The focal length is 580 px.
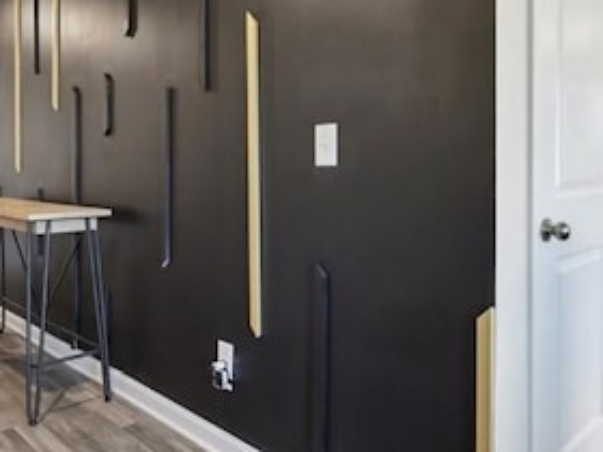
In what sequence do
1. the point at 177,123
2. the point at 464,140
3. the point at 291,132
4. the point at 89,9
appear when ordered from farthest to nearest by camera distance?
the point at 89,9
the point at 177,123
the point at 291,132
the point at 464,140

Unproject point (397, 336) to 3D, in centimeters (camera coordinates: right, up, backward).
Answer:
(26, -29, -162)

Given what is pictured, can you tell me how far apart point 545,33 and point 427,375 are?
0.95 m

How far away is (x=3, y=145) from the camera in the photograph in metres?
3.88

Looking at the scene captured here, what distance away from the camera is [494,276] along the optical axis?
4.58 ft

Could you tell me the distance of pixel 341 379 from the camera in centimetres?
179

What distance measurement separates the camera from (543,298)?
1.58 metres

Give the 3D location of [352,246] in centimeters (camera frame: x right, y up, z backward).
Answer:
(14, -5, -171)

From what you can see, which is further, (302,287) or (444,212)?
(302,287)

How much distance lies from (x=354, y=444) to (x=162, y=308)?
1068 mm

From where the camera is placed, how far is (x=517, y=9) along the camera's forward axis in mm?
1382

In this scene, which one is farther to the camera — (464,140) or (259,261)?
(259,261)

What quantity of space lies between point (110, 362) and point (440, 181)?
2018mm

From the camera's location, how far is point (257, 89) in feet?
6.34

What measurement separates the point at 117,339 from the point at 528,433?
192 cm

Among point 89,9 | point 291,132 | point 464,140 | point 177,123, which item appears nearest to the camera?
point 464,140

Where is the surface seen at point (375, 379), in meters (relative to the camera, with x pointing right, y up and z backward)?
(0.20, -0.43, -1.69)

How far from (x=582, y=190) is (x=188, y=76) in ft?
4.76

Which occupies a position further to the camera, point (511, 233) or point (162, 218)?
point (162, 218)

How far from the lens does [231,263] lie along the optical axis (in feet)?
6.95

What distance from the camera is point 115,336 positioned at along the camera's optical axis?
2.81 meters

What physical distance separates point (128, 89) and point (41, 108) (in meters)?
1.06

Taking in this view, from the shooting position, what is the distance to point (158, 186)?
2431mm
